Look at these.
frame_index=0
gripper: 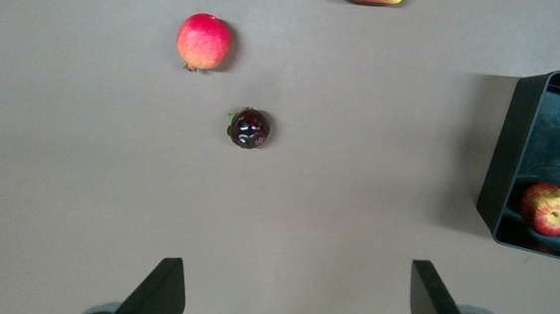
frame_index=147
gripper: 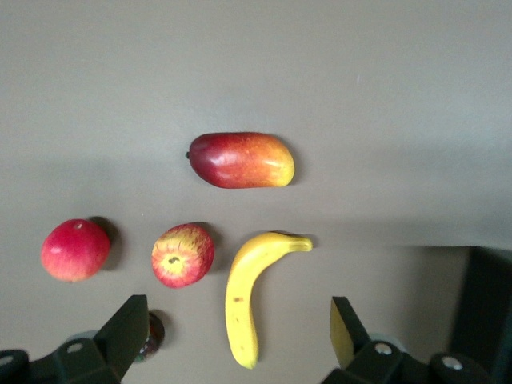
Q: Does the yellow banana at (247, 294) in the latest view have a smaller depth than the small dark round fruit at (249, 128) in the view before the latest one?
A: Yes.
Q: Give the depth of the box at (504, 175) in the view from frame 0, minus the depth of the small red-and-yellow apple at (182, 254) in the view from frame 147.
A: 19.3 centimetres.
